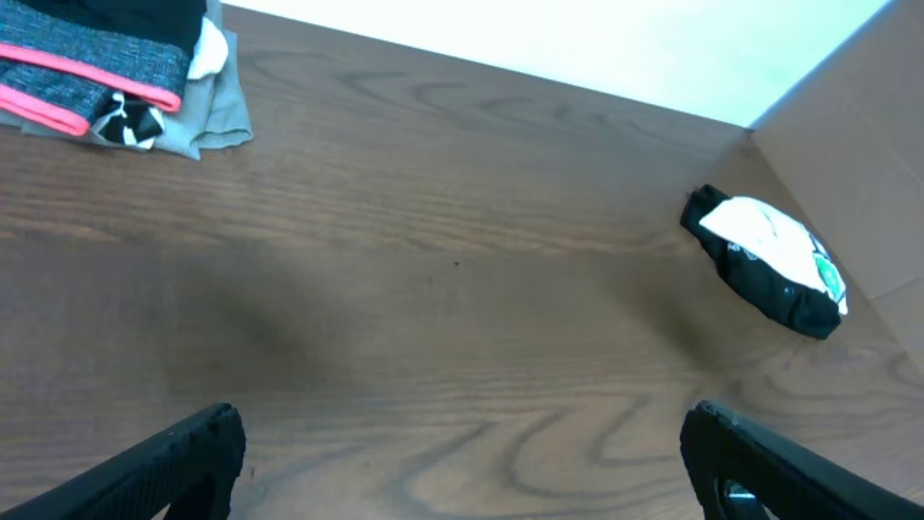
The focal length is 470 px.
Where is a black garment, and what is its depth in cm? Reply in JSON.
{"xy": [797, 305], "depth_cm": 64.0}
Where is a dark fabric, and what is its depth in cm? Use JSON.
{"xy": [159, 20], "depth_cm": 35.8}
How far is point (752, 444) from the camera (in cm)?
7.4
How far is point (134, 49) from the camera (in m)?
0.344
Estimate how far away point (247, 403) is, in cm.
33.8
